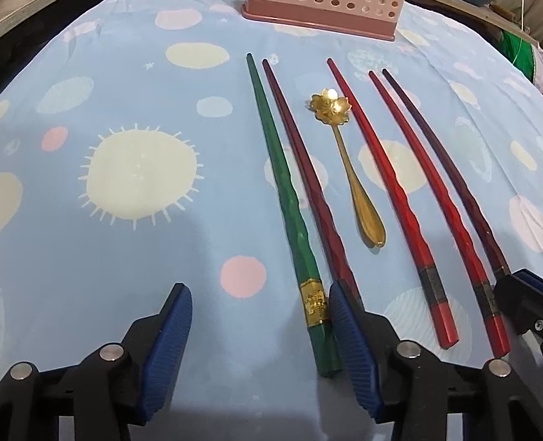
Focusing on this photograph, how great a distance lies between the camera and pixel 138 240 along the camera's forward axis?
0.447ft

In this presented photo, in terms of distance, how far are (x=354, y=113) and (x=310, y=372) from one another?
17.1 cm

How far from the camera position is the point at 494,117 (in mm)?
255

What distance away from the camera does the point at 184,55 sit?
23.7 centimetres

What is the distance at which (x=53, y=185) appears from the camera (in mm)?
146

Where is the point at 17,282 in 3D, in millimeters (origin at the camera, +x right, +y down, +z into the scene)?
(-115, 30, 113)

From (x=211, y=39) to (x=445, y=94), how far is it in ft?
0.737

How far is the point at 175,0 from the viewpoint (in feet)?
1.053

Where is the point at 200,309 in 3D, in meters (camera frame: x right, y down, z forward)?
(-0.028, 0.035, 0.123)

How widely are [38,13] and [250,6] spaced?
27.6 cm

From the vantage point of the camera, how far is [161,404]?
0.074 metres

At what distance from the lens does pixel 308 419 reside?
0.338ft

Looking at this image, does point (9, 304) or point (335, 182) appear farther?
point (335, 182)

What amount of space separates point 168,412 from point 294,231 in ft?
0.310

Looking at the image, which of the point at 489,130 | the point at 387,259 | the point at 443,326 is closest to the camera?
the point at 443,326

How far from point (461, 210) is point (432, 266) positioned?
0.055 metres

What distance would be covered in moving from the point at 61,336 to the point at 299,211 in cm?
12.2

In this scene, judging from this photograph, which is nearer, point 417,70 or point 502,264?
point 502,264

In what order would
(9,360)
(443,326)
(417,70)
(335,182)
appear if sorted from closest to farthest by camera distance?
1. (9,360)
2. (443,326)
3. (335,182)
4. (417,70)

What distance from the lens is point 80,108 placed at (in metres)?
0.185

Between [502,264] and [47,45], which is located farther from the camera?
[47,45]

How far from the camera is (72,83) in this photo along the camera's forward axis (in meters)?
0.202

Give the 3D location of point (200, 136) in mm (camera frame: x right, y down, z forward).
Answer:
(-41, -48, 181)
